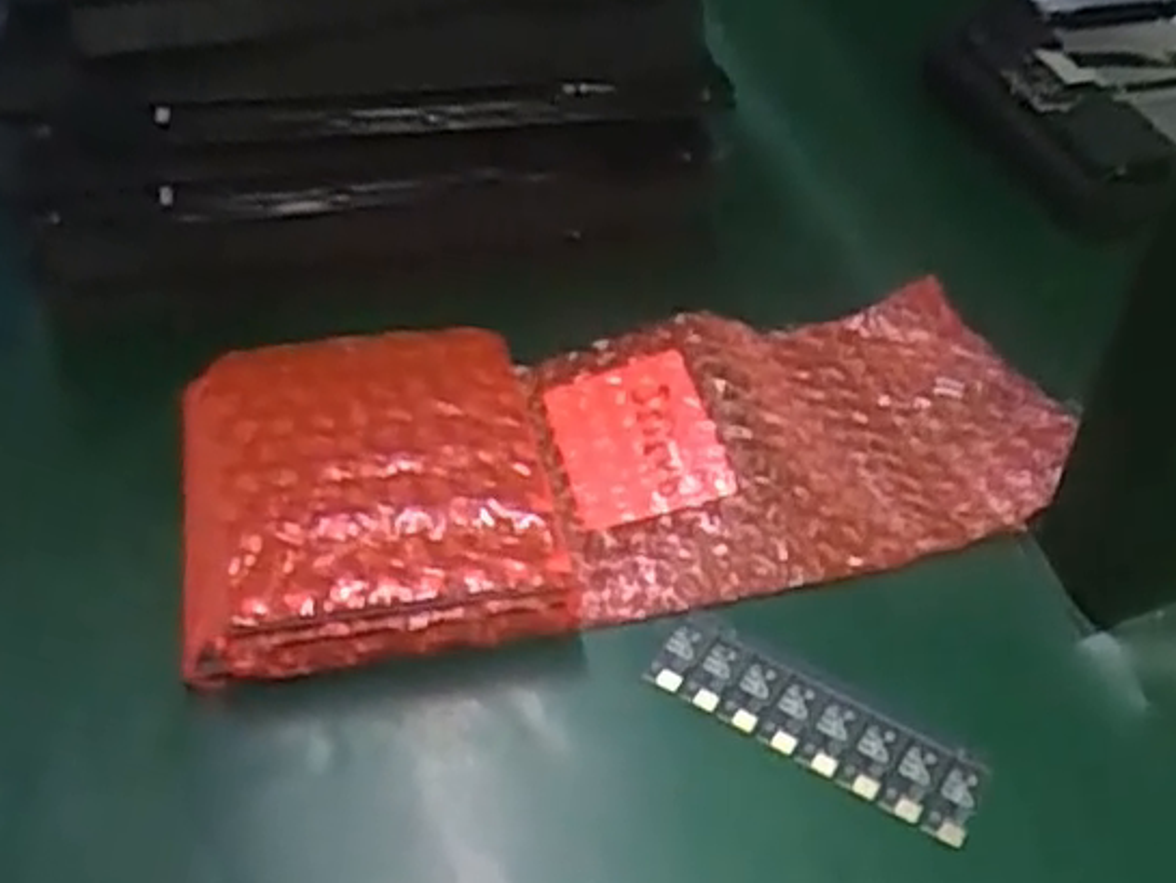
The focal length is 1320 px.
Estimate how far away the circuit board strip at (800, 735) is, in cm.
35.9
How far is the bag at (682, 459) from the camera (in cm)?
41.9
